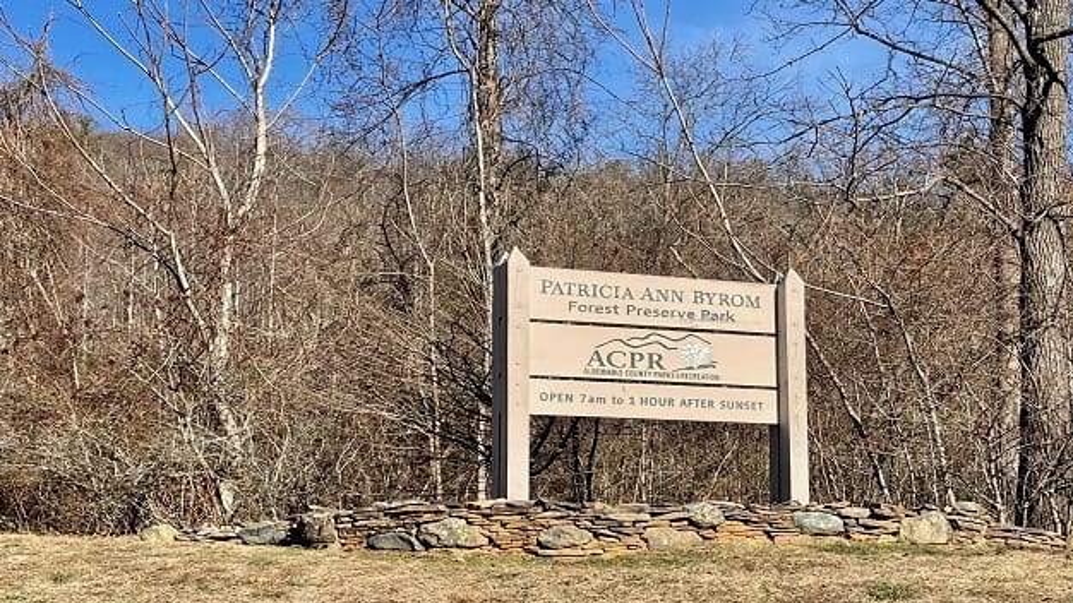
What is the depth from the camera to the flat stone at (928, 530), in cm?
860.2
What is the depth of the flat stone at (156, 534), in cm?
843.8
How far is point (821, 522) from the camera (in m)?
8.516
